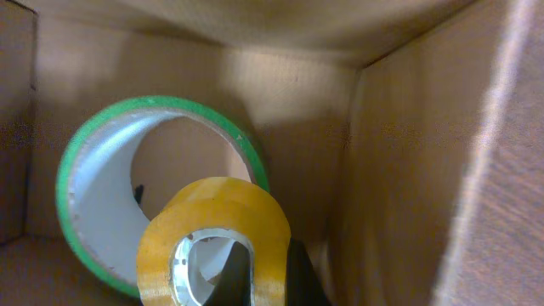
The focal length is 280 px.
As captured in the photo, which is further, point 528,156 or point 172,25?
point 528,156

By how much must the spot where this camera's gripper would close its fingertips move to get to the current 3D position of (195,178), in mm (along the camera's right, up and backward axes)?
(-45, 19, -73)

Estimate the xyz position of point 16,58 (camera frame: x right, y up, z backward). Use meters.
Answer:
(-0.140, 0.052, -0.151)

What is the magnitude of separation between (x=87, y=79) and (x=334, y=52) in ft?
0.47

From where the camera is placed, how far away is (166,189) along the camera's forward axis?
168mm

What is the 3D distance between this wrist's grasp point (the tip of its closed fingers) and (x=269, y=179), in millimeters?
74

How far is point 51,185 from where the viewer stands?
0.545 ft

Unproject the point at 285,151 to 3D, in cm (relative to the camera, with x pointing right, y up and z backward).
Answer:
(0.9, 0.0, -16.5)

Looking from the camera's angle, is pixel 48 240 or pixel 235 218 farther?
pixel 48 240

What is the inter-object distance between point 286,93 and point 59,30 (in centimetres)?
13.6

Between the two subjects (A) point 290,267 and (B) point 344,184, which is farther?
(B) point 344,184

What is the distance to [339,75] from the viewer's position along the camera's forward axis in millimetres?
162

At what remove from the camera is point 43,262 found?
15.2 cm

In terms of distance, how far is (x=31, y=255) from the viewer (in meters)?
0.15

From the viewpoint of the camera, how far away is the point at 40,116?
162 millimetres

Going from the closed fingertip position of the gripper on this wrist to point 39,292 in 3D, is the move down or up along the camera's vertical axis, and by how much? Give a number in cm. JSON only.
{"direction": "down", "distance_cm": 3.4}

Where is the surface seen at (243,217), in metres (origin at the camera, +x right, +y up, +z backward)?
(-0.008, -0.020, -0.085)

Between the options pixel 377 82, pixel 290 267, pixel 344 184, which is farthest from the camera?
pixel 344 184

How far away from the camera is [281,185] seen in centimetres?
16.8

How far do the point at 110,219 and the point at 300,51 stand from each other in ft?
0.45

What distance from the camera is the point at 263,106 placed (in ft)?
0.54

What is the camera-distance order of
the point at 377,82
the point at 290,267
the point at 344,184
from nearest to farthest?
the point at 290,267
the point at 377,82
the point at 344,184

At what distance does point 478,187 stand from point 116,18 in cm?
23.3

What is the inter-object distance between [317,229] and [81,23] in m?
0.18

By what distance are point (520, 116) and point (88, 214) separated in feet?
0.81

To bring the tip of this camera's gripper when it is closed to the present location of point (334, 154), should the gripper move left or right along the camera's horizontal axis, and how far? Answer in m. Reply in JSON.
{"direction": "right", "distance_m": 0.039}

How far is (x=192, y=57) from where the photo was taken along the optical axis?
0.16m
